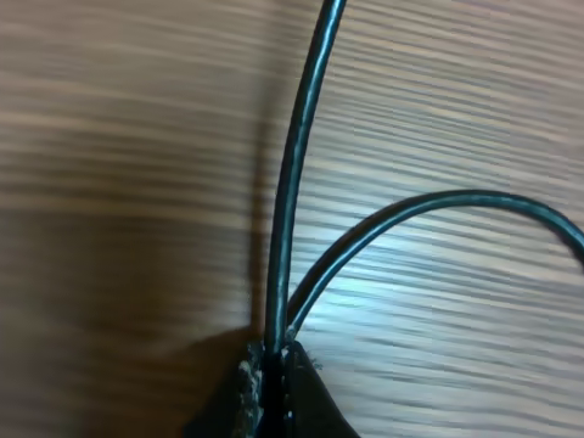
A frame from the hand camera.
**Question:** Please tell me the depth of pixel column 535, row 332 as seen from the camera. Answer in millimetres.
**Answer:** The depth is 111mm.

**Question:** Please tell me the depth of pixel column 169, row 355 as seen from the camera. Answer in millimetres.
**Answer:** The depth is 98mm.

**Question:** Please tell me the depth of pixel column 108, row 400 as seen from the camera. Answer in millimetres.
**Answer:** The depth is 95mm.

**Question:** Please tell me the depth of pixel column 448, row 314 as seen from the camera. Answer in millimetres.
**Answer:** The depth is 108mm.

